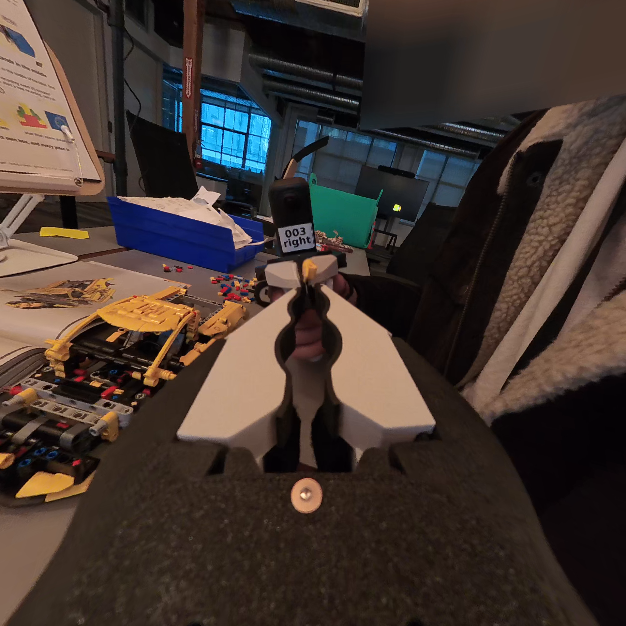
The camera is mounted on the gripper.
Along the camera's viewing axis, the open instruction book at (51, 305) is 28.9 centimetres out.
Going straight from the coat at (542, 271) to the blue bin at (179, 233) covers 60.4 centimetres.
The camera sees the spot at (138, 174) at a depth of 426.9 centimetres.
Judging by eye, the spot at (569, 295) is 19.4 centimetres from the camera.
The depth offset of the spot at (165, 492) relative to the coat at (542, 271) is -16.6 centimetres.
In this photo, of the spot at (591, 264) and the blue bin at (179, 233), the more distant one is the blue bin at (179, 233).
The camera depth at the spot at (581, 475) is 14.8 centimetres.
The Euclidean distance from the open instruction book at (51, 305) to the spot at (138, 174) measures 522.8 centimetres.
